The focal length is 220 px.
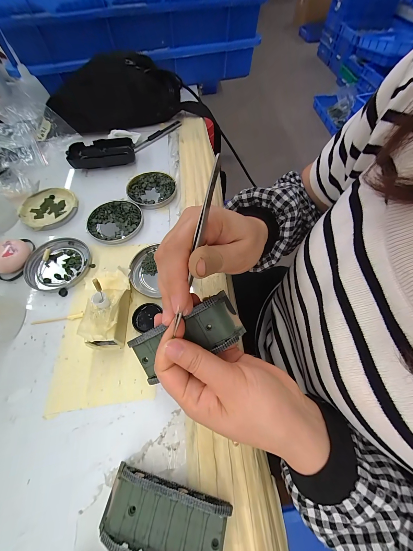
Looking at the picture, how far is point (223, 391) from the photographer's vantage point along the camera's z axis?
152 mm

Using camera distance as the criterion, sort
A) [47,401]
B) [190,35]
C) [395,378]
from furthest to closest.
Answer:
[190,35] → [47,401] → [395,378]

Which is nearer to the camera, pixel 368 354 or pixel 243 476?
pixel 368 354

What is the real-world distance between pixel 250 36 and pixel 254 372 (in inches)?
27.93

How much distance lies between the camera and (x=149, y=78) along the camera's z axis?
400 millimetres

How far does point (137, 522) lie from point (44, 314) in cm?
22.0

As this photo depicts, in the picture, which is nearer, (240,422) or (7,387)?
(240,422)

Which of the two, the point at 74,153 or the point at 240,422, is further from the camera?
the point at 74,153

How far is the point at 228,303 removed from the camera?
0.644ft

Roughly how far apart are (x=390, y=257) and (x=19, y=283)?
39.4cm

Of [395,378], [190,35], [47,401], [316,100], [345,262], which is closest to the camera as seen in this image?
[395,378]

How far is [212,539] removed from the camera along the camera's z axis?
0.525 ft

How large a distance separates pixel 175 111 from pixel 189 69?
15.8cm

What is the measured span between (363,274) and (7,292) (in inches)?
15.42

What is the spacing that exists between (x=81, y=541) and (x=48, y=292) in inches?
9.24

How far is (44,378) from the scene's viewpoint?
22.8 cm

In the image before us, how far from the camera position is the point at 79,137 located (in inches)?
16.59

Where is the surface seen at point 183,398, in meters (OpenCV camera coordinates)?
(-0.017, 0.092, 0.165)

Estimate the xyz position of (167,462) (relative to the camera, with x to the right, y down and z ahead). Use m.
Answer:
(-0.034, 0.166, 0.195)

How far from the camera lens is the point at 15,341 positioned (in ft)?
0.805

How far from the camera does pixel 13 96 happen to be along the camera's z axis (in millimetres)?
539

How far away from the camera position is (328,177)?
0.267 m

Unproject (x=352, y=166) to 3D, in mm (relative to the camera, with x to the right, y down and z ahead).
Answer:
(149, -111, 223)
